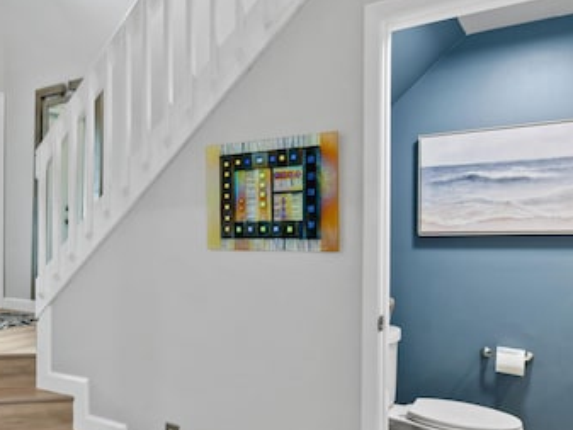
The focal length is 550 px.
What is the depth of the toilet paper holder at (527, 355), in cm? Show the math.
Endpoints: (480, 351), (533, 356)
Physical span ≈ 27.0 cm
Apparent span = √((533 − 480)² + (356 − 351)²) = 53 px
Depth = focal length × physical span / apparent span = 550 × 27.0 / 53 = 280.2 cm
